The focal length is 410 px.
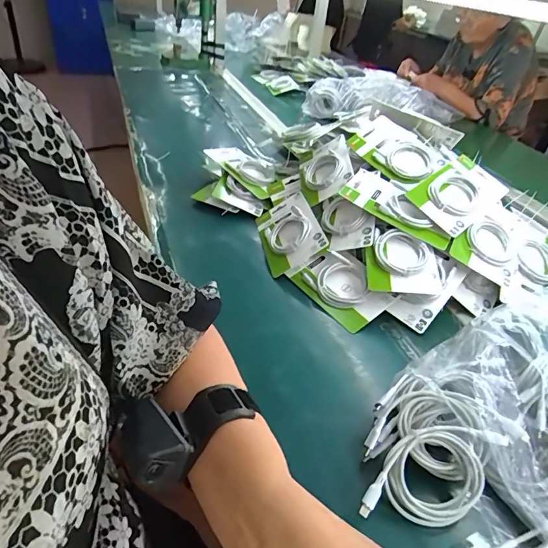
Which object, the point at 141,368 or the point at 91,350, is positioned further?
the point at 141,368

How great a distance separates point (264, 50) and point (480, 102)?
1092mm

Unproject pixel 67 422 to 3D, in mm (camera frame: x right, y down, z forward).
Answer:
(-102, 74, 202)

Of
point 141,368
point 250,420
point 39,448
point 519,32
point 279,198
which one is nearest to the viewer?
point 39,448

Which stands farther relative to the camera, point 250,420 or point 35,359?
point 250,420

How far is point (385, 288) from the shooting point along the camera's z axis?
57.7 centimetres

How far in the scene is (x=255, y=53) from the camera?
7.054 feet

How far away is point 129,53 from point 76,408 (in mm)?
1945

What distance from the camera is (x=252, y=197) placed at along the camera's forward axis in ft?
2.587

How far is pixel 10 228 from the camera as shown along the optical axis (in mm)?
197

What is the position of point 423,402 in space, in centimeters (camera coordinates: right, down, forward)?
(15.2, 13.1, 41.5)

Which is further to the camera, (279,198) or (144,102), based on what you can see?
(144,102)

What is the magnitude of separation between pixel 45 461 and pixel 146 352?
12.5cm

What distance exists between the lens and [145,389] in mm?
309

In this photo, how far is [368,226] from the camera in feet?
2.085

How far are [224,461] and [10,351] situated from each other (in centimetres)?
14.0

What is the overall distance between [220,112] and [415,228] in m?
0.858

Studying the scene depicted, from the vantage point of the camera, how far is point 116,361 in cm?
29.1

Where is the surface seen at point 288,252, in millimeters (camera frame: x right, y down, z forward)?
(23, -34, 647)

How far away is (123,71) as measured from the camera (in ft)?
5.926

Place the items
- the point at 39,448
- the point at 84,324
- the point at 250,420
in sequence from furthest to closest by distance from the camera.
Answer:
the point at 250,420 → the point at 84,324 → the point at 39,448

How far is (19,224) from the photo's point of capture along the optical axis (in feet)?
0.653

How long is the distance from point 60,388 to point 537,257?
0.721m
